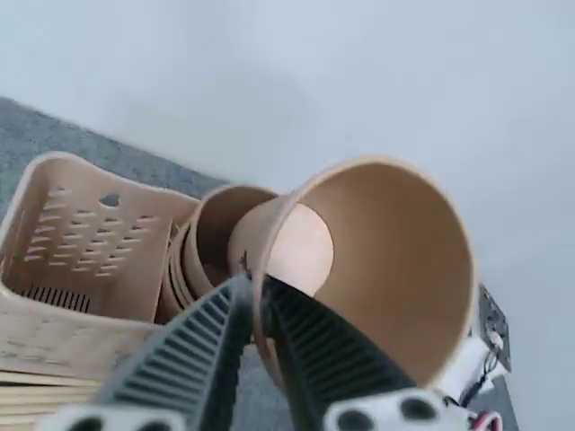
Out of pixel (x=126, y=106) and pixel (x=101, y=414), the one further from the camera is pixel (x=126, y=106).
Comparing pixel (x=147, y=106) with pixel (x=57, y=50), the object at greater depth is pixel (x=147, y=106).
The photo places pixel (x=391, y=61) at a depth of 35 centimeters.
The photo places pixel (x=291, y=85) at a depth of 37 centimeters.
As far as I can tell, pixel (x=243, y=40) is 33 centimeters from the camera.
